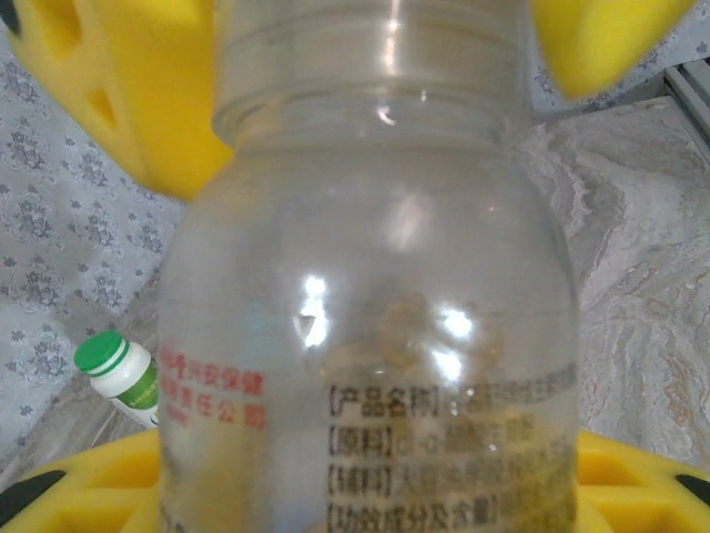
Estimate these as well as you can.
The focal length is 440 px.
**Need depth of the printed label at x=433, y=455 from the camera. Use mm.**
41mm

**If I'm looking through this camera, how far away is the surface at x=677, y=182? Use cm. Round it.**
41cm

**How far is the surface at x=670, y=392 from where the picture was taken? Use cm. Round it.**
27cm

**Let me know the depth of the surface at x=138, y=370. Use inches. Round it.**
15in

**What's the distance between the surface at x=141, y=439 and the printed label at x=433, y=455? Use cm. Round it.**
6cm

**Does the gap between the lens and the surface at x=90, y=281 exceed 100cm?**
no

